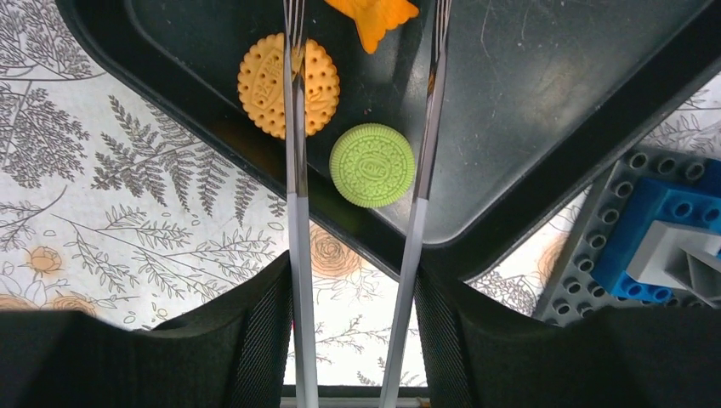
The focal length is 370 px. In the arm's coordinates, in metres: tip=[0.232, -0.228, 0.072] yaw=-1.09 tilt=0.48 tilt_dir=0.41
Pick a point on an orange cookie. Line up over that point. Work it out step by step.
Orange cookie: pixel (261, 65)
Going straight down, the gripper lands at: (354, 205)
Offset right in the image ≈ -0.042 m
Offset up in the image ≈ 0.070 m
Image right, in the arm's axes = (cos(yaw), sin(yaw)) = (cos(-1.09), sin(-1.09)) = (0.462, -0.887)
Image up, in the arm's axes = (-sin(yaw), cos(yaw)) = (0.887, 0.462)
Move = offset right · image right + offset up · image up = -0.042 · (0.462, -0.887) + 0.070 · (0.887, 0.462) = (0.043, 0.070) m
Target = tip + move = (0.232, -0.228) + (0.043, 0.070) = (0.275, -0.158) m
Length of the move = √(0.043² + 0.070²) = 0.082 m
Lined up before moving (within 0.02 m)? 0.082 ≥ 0.02, so no
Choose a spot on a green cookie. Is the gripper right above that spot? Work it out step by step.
Green cookie: pixel (371, 155)
Going straight down, the gripper lands at: (354, 205)
Offset right in the image ≈ 0.009 m
Offset up in the image ≈ 0.028 m
Image right, in the arm's axes = (cos(yaw), sin(yaw)) = (cos(-1.09), sin(-1.09)) = (0.462, -0.887)
Image up, in the arm's axes = (-sin(yaw), cos(yaw)) = (0.887, 0.462)
Move = offset right · image right + offset up · image up = 0.009 · (0.462, -0.887) + 0.028 · (0.887, 0.462) = (0.029, 0.005) m
Target = tip + move = (0.232, -0.228) + (0.029, 0.005) = (0.261, -0.223) m
Length of the move = √(0.029² + 0.005²) = 0.029 m
Lined up (within 0.02 m)? 0.029 ≥ 0.02, so no
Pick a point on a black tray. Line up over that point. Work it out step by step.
Black tray: pixel (574, 70)
Going straight down, the gripper lands at: (354, 205)
Offset right in the image ≈ 0.109 m
Offset up in the image ≈ 0.069 m
Image right, in the arm's axes = (cos(yaw), sin(yaw)) = (cos(-1.09), sin(-1.09)) = (0.462, -0.887)
Image up, in the arm's axes = (-sin(yaw), cos(yaw)) = (0.887, 0.462)
Move = offset right · image right + offset up · image up = 0.109 · (0.462, -0.887) + 0.069 · (0.887, 0.462) = (0.112, -0.065) m
Target = tip + move = (0.232, -0.228) + (0.112, -0.065) = (0.344, -0.293) m
Length of the move = √(0.112² + (-0.065)²) = 0.129 m
Lined up before moving (within 0.02 m)? 0.129 ≥ 0.02, so no
